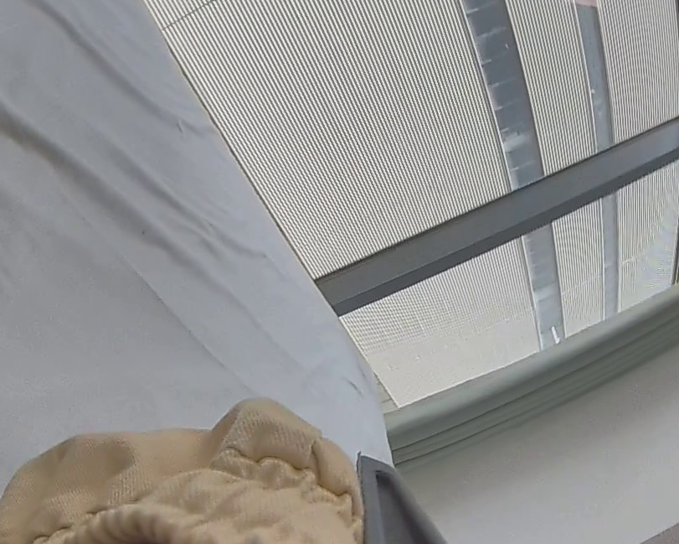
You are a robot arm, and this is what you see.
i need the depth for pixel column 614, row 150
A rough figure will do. Its depth is about 1.46 m.
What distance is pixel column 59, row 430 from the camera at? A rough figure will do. It's roughly 0.31 m from the lens.
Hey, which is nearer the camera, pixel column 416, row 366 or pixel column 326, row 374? Pixel column 326, row 374 is closer.
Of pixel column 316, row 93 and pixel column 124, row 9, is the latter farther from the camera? No
